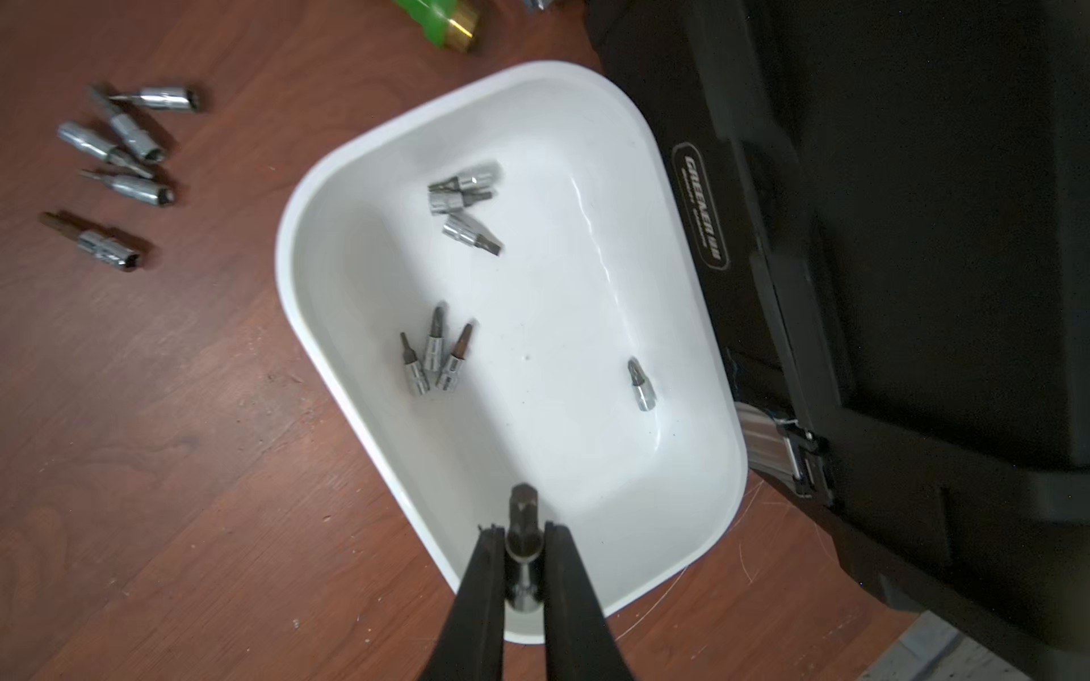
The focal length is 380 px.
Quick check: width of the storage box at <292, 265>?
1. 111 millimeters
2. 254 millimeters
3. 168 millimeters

3

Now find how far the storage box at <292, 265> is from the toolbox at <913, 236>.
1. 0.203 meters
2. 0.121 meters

1

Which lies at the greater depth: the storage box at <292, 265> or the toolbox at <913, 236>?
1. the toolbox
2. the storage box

2

